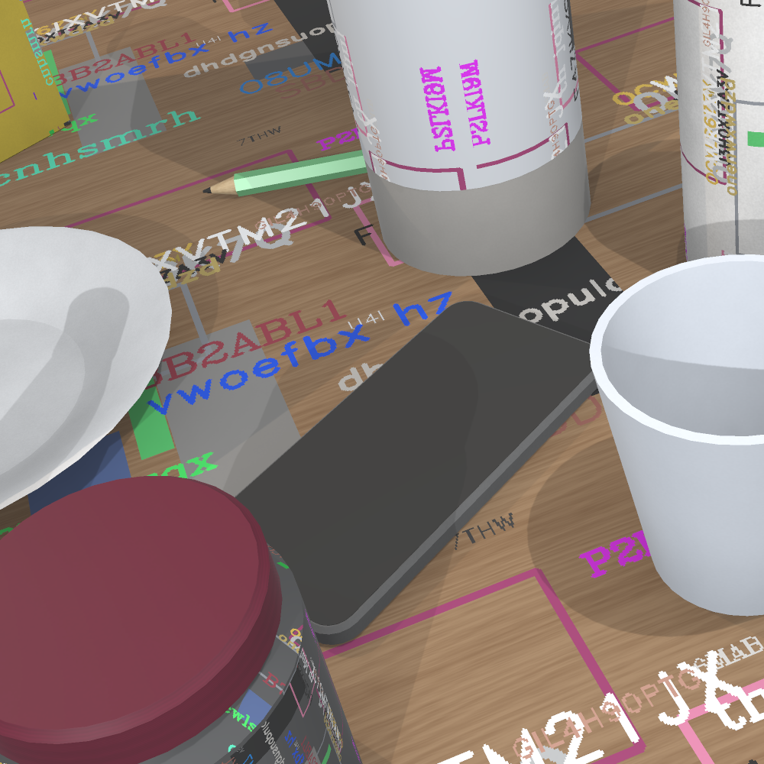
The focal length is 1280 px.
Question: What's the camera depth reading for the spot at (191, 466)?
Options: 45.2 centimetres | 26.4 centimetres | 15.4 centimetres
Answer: 45.2 centimetres

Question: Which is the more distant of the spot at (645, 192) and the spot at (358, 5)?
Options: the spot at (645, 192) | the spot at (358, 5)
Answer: the spot at (645, 192)

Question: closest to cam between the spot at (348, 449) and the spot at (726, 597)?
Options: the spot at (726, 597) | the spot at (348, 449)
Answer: the spot at (726, 597)

